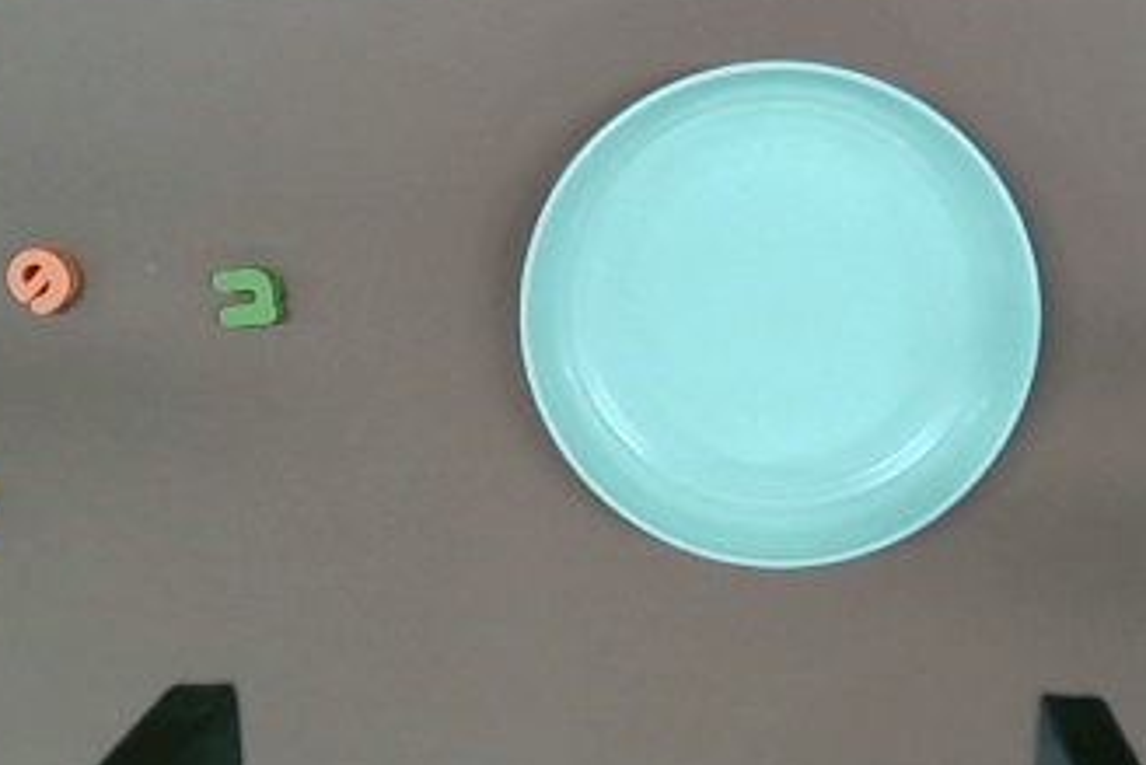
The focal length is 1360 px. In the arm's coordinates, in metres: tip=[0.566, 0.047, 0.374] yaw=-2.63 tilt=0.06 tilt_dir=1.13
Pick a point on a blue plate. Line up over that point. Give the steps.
Blue plate: at (780, 288)
Where the gripper would land: (750, 241)
Offset right in the picture ~ 0.012 m
Offset up in the picture ~ -0.018 m
Picture right, in the arm's axes = (cos(yaw), sin(yaw)) = (cos(-2.63), sin(-2.63)) = (-0.872, -0.490)
Picture up, in the arm's axes = (-sin(yaw), cos(yaw)) = (0.490, -0.872)
Move = offset right * picture right + offset up * picture up = 0.012 * (-0.872, -0.490) + (-0.018) * (0.490, -0.872) = (-0.019, 0.010) m
Goal = tip + move = (0.566, 0.047) + (-0.019, 0.010) = (0.547, 0.057) m
Distance to move = sqrt((-0.019)**2 + 0.010**2) = 0.021 m
Lined up before moving (within 0.02 m)? 0.021 >= 0.02, so no
